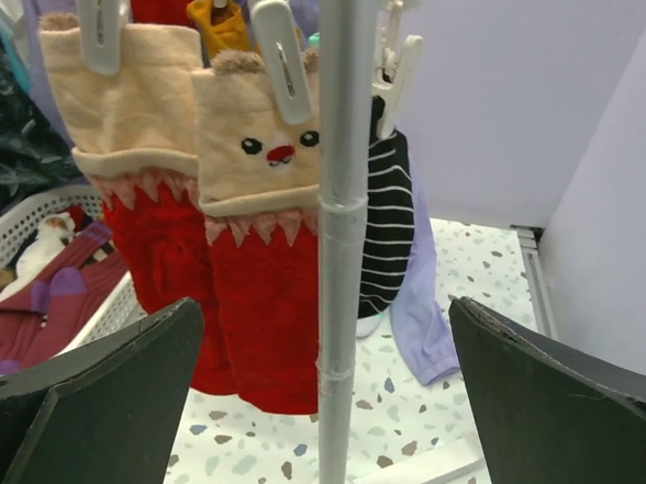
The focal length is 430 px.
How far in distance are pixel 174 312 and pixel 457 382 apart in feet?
1.675

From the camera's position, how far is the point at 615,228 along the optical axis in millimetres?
582

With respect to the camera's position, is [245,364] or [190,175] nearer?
[190,175]

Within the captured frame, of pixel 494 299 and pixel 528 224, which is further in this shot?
pixel 528 224

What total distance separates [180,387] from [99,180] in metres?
0.140

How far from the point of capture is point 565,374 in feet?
0.262

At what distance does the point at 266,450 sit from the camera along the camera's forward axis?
478 mm

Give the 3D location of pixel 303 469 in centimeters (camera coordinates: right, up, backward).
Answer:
(-2.1, -24.9, -46.4)

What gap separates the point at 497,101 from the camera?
69.2 centimetres

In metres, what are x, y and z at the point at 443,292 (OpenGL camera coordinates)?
(0.190, -0.080, -0.677)

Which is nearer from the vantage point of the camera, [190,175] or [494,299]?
[190,175]

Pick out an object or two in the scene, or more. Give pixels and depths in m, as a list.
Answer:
- stand pole [338,259]: 0.204 m

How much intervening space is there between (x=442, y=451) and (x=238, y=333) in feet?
1.046

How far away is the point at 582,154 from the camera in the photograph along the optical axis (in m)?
0.719

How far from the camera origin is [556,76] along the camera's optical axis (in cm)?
65.4

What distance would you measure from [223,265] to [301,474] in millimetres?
328

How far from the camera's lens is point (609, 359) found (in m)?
0.534

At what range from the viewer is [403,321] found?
0.611 m
